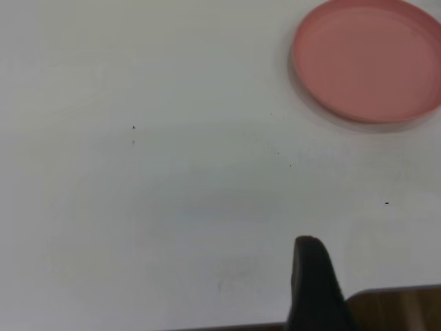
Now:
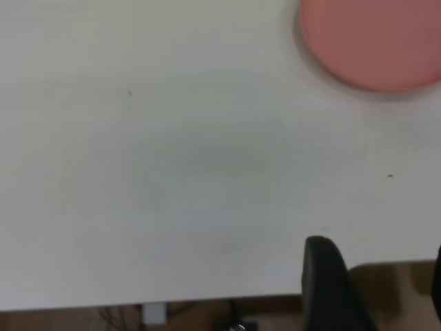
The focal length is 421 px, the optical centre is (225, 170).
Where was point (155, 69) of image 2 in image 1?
[153, 102]
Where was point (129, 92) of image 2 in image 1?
[128, 123]
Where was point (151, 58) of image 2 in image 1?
[149, 91]
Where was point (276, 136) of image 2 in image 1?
[269, 162]
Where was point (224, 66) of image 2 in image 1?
[219, 98]
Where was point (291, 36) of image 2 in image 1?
[280, 70]
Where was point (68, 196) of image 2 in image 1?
[68, 221]
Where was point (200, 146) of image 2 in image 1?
[195, 172]
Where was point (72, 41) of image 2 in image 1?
[75, 76]
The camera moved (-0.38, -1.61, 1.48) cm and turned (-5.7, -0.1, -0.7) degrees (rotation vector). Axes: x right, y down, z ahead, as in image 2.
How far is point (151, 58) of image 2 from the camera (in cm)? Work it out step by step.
Match in image 1: (149, 91)
Lens distortion: small
Corrected for the turn = (149, 91) rotated by (5.7, 0.1, 0.7) degrees = (149, 46)
Disparity in y = 46 − 58 = -12 px
Pixels from centre = 46 − 170 = -124 px
Depth = (focal length × move down − pixels from centre × move ahead) ÷ disparity = (421 × (-1.61) − (-124) × 1.48) ÷ (-12) = (-677.81 − (-183.52)) ÷ (-12) = -494.29 ÷ (-12) = 41.2 cm
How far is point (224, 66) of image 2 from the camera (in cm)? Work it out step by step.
Match in image 1: (219, 98)
Lens distortion: small
Corrected for the turn = (219, 98) rotated by (5.7, 0.1, 0.7) degrees = (221, 54)
Disparity in y = 54 − 66 = -12 px
Pixels from centre = 54 − 170 = -116 px
Depth = (focal length × move down − pixels from centre × move ahead) ÷ disparity = (421 × (-1.61) − (-116) × 1.48) ÷ (-12) = (-677.81 − (-171.68)) ÷ (-12) = -506.13 ÷ (-12) = 42.2 cm
